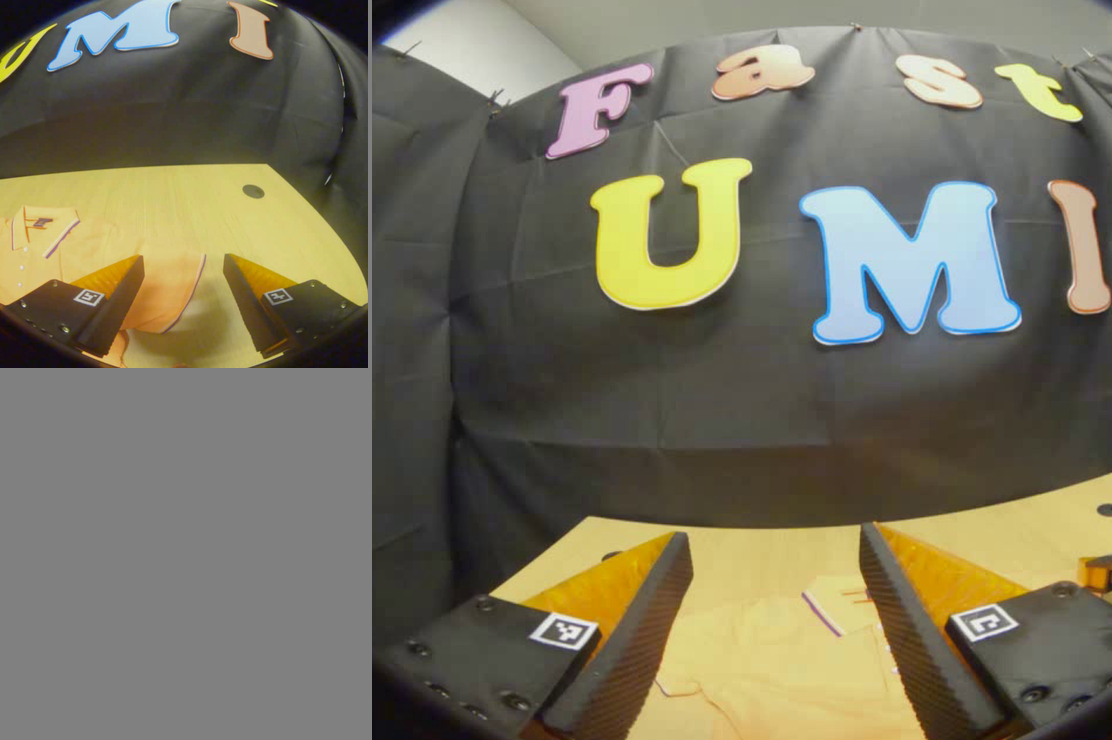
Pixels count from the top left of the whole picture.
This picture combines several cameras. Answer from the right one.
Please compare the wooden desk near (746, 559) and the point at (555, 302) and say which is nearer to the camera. the wooden desk near (746, 559)
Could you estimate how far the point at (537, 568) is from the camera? 0.484 m
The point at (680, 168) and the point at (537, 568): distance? 0.905 m
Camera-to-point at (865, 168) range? 0.577 m
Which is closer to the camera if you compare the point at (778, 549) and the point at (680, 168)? the point at (778, 549)
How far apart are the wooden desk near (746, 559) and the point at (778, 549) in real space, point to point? 0.058 m
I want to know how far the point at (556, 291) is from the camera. 0.712 m
